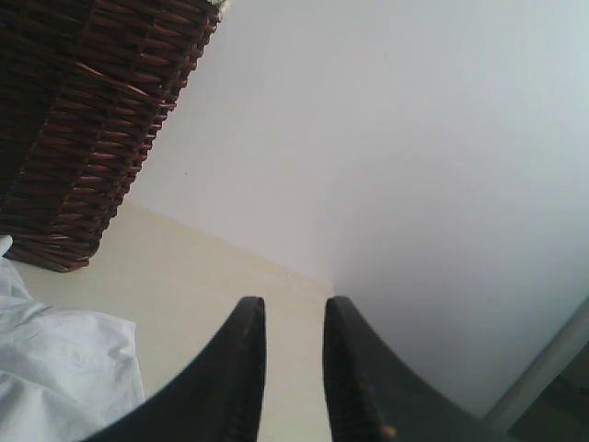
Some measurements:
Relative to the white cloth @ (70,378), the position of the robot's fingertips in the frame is higher.
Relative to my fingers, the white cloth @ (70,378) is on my left.
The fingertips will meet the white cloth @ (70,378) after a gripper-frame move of 6.7 inches left, 6.9 inches down and 7.3 inches forward.
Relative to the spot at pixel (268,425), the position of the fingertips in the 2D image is higher.
